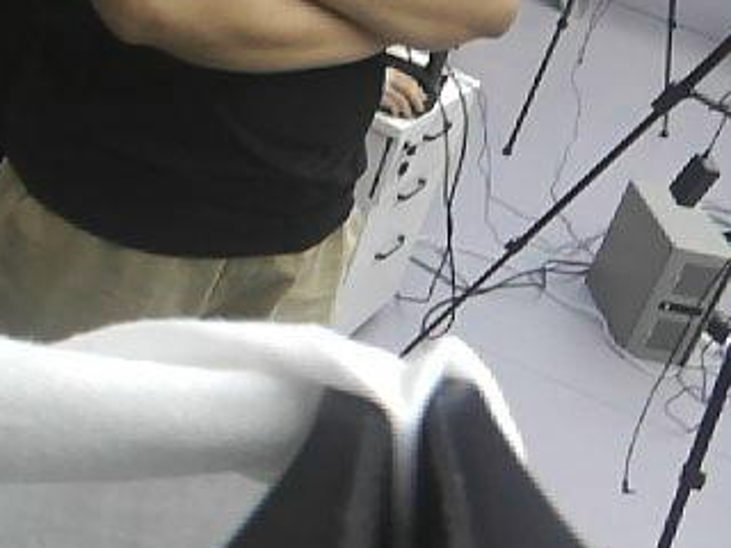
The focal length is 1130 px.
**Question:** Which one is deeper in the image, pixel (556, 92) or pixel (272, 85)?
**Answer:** pixel (556, 92)

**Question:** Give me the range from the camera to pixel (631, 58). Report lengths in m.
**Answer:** about 4.51 metres

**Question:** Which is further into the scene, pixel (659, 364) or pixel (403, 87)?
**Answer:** pixel (659, 364)

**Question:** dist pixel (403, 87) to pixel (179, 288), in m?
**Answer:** about 1.10 metres

